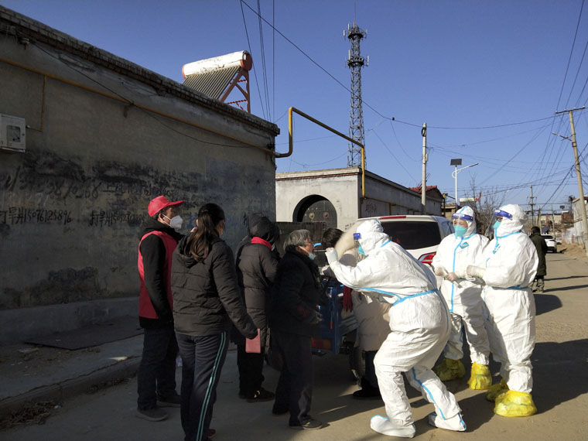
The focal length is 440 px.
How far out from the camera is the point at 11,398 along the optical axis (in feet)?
13.4

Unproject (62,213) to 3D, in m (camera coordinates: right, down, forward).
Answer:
(-3.51, -0.11, 6.64)

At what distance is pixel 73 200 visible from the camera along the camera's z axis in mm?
6816

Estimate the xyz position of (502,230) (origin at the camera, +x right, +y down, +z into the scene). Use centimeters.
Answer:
(206, 10, 432)

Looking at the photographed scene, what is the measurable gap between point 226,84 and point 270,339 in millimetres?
10071

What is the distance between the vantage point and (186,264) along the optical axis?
3346 mm

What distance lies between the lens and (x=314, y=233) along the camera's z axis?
556 inches

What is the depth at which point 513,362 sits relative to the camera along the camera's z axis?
4.09 metres

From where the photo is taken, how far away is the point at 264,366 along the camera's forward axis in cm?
580

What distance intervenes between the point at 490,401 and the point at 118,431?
11.6ft

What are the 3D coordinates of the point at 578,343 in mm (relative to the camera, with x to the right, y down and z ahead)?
(4259, 1849, 6566)

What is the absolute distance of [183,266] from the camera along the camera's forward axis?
11.1 feet

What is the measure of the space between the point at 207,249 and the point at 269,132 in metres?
9.18

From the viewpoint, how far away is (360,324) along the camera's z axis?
456 cm

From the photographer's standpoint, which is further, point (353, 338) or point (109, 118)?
point (109, 118)

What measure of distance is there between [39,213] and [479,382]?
6.21 metres

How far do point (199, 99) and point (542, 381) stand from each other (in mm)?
7878

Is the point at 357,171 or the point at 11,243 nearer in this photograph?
the point at 11,243

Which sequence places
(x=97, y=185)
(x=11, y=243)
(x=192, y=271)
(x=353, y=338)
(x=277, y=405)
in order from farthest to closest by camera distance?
(x=97, y=185)
(x=11, y=243)
(x=353, y=338)
(x=277, y=405)
(x=192, y=271)

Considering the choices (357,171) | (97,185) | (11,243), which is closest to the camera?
(11,243)

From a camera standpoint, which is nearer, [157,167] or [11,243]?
[11,243]

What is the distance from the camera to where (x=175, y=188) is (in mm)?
8773

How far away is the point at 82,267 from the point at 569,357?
7227 millimetres
